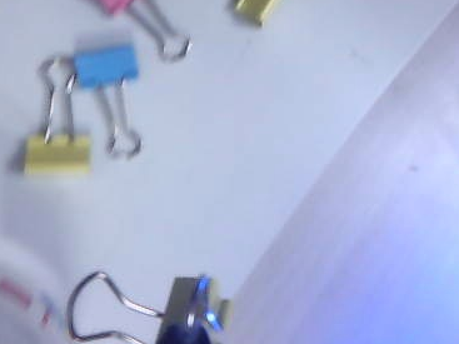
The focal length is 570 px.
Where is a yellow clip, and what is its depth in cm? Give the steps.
Position in the image: (63, 154)
Opposite edges: (25, 154), (89, 154)
Size in pixels = 89 - 25 = 64 px
Real size ~ 2.5 cm
Distance from the camera = focal length * real size / size in pixels = 570 * 2.5 / 64 = 22.3 cm
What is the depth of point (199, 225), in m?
0.256
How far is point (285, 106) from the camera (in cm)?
26.8
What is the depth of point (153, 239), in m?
0.251
